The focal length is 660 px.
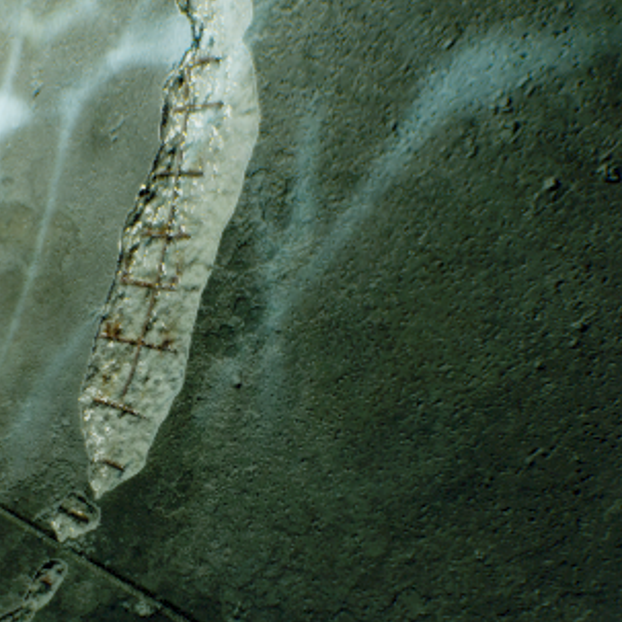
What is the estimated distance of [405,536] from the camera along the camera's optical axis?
1281mm

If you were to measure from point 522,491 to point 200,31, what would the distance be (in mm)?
1351

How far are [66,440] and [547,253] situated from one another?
1279mm

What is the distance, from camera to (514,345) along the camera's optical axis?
1.32m

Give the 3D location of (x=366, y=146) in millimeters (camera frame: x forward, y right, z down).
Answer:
(1554, 100, -335)

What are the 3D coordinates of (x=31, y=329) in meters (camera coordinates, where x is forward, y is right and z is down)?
(2.01, -0.90, 0.06)

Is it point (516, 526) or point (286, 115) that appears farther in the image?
point (286, 115)

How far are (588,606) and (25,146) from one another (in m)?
2.04

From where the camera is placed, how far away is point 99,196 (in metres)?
1.98

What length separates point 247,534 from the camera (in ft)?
4.64

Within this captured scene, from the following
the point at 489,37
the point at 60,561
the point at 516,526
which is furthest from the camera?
the point at 60,561

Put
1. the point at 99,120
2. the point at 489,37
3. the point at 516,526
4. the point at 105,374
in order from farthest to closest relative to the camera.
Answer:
1. the point at 99,120
2. the point at 105,374
3. the point at 489,37
4. the point at 516,526

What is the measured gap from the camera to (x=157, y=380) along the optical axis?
5.64ft

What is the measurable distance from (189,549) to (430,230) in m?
0.87

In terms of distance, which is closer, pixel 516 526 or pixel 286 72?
pixel 516 526

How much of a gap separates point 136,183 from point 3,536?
109 centimetres

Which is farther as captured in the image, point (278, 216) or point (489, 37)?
point (278, 216)

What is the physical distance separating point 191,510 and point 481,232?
86cm

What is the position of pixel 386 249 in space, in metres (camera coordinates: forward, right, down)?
(1.49, 0.14, -0.12)

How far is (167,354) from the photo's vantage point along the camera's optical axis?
1730 millimetres

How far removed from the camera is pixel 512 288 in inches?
53.2

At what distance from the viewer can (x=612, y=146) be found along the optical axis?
1313 mm

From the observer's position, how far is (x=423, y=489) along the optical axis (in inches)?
51.4
